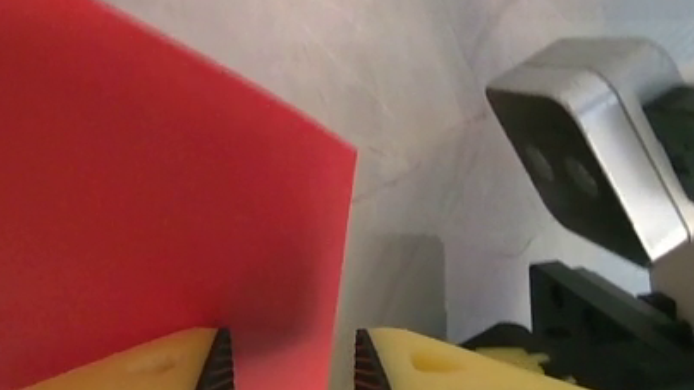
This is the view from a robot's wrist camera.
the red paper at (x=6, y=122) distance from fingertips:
5.2 cm
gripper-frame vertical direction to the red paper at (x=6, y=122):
up
